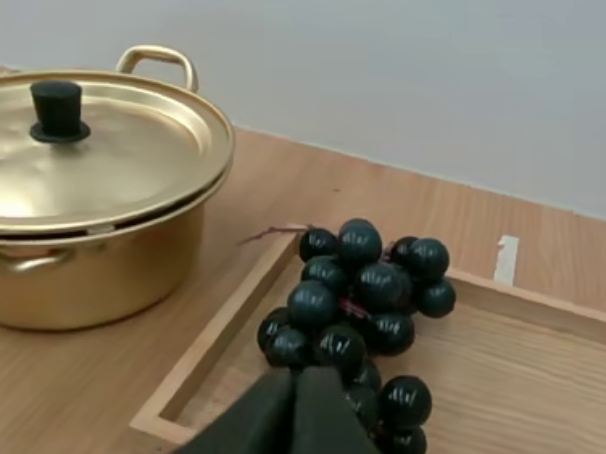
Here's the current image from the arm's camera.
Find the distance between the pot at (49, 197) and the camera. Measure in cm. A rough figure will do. 28 centimeters
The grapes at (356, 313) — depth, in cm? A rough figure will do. 27 centimeters
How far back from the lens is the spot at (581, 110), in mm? 419 millimeters
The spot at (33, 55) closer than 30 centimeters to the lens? No
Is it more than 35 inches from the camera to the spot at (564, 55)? No
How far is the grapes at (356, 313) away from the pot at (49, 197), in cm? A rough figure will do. 14 centimeters
